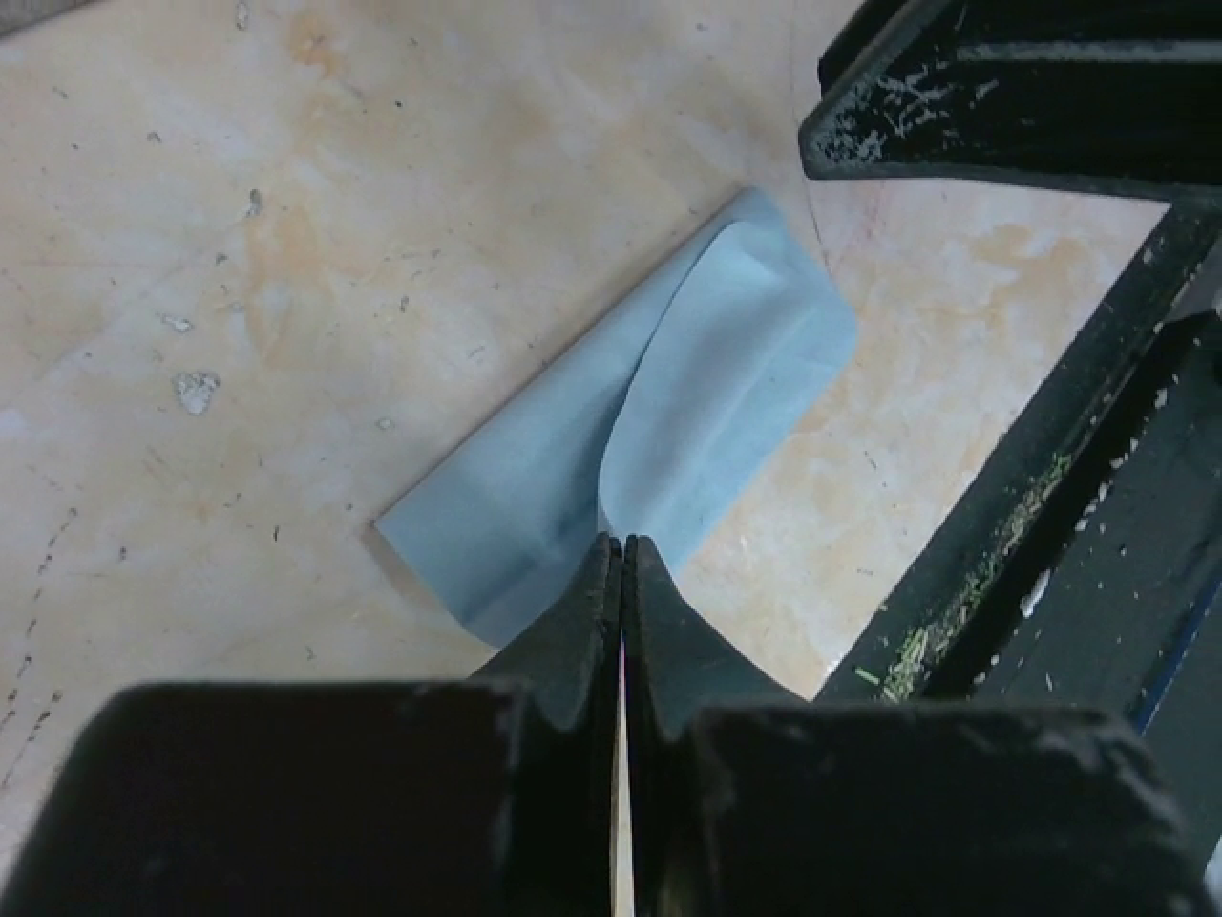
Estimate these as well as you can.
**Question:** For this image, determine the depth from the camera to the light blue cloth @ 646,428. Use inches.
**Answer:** Roughly 7.4in.

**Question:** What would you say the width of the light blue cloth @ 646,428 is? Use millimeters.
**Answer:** About 58mm, judging by the image.

